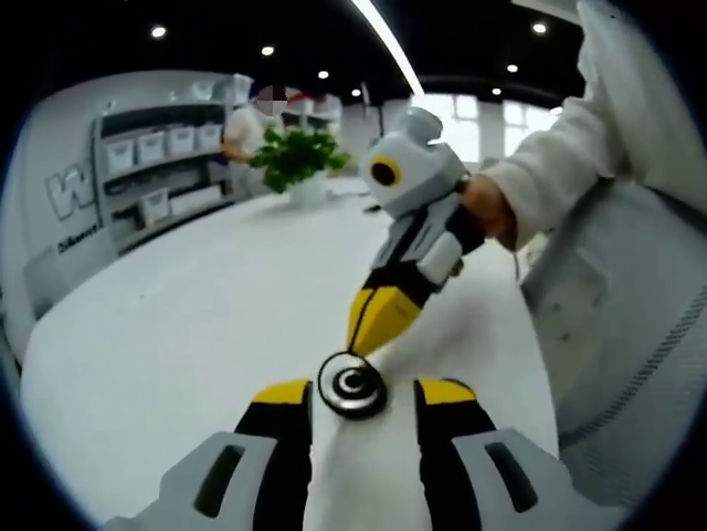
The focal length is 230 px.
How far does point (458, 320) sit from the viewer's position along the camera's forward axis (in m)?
0.229

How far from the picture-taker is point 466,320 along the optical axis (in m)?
0.228

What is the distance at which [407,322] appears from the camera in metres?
0.142

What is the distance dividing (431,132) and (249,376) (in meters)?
0.253

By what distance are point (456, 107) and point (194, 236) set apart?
5.198m

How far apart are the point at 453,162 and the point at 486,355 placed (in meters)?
0.168

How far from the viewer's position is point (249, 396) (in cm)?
15.6

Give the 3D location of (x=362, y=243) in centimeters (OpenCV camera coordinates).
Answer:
(0.8, -5.2, 44.0)

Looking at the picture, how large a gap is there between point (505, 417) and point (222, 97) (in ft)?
9.777

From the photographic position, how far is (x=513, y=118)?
330.6cm

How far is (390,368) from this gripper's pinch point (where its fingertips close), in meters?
0.073

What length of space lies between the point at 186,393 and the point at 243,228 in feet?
1.885

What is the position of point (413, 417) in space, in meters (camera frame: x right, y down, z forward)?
(0.039, 0.102, 0.139)

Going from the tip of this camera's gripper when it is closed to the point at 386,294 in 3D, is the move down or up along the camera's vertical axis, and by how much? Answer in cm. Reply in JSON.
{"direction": "up", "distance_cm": 4.4}

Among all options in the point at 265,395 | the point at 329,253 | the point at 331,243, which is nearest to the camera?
the point at 265,395

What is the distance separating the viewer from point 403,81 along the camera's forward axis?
11.996ft

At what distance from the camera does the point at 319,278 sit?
0.330m

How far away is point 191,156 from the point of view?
1532 millimetres

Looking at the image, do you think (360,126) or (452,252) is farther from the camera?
(360,126)

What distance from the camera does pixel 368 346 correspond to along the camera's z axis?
141 mm

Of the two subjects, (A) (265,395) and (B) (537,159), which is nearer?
(A) (265,395)

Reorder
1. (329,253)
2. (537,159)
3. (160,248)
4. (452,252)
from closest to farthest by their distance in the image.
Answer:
(452,252)
(537,159)
(329,253)
(160,248)

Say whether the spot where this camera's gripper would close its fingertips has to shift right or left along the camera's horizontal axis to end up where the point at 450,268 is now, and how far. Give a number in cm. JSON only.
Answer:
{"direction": "right", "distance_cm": 5.6}

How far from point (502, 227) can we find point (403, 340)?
0.145m

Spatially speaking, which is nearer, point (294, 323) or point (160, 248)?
point (294, 323)

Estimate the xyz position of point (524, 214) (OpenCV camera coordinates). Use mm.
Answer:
(155, -54, 175)

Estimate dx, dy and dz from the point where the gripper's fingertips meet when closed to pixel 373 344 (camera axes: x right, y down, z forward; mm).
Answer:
(6, -13, 26)
